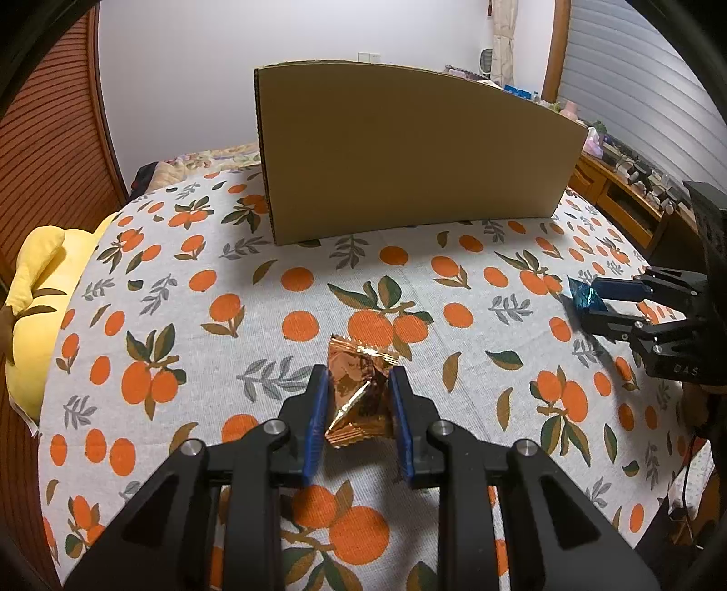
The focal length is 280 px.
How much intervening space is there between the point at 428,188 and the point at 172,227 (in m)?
0.221

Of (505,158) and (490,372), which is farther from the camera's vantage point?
(505,158)

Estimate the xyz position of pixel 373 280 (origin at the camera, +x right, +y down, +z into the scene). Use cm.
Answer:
(0.7, -1.3, 17.4)

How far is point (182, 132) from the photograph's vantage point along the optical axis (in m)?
1.354

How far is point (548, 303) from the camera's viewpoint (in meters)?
0.173

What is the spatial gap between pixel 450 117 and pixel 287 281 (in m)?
0.149

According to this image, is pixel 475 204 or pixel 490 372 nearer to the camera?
pixel 490 372

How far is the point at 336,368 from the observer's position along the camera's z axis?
0.388ft

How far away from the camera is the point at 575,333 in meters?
0.157

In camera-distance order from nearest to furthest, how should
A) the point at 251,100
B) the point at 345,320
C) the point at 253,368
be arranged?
the point at 253,368, the point at 345,320, the point at 251,100

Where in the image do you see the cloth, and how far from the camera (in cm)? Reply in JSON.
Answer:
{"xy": [191, 318], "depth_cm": 14.5}

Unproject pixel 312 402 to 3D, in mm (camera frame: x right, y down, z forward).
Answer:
(-17, 34, 90)

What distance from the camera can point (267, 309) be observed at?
154mm

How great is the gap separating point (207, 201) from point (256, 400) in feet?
0.698

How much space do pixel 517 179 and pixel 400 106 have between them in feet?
0.446

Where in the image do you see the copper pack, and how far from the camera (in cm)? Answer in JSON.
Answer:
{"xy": [358, 398], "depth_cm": 10.5}

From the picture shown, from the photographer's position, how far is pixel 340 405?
4.06 inches

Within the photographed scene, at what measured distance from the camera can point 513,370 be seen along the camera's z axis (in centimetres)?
13.7

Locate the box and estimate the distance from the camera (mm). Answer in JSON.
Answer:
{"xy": [409, 155], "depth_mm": 163}

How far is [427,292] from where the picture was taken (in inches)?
6.74
